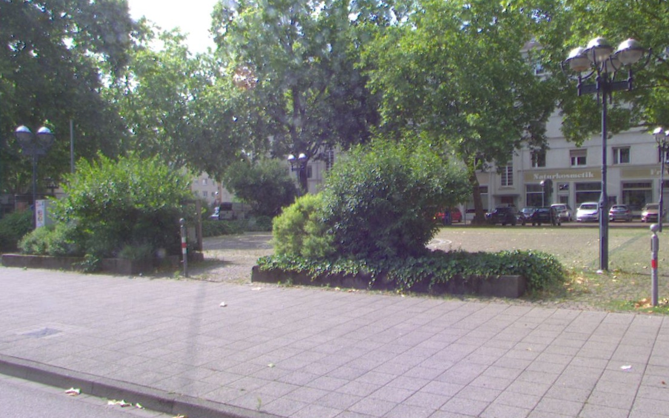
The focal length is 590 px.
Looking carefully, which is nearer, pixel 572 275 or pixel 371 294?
pixel 371 294

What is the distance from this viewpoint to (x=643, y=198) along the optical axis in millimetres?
60134

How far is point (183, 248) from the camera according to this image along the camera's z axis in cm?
1132

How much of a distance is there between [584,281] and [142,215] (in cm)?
913

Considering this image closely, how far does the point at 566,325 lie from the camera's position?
262 inches

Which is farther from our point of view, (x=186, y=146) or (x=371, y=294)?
(x=186, y=146)

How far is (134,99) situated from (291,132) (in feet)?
44.0

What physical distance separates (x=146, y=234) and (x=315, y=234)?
4.89 metres

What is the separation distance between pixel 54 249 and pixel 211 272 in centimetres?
420

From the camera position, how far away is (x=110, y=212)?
1366 cm

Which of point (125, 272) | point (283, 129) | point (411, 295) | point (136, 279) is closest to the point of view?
point (411, 295)

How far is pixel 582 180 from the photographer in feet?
187

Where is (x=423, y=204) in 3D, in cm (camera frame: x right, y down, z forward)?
(138, -6, 923)

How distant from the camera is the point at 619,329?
640cm

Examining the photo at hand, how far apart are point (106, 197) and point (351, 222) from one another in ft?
20.9

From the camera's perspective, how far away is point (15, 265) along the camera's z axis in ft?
48.3

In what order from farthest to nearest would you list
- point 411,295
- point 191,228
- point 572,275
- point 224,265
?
point 191,228
point 224,265
point 572,275
point 411,295

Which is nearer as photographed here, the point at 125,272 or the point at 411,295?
the point at 411,295

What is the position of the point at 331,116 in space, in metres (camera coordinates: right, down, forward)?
(-0.21, -6.72, 44.93)

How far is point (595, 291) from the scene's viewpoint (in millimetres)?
8525

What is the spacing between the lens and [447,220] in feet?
32.0

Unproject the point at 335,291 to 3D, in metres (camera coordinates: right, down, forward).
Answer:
(0.01, 1.24, 9.29)

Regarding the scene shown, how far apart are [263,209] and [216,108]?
53.3 ft
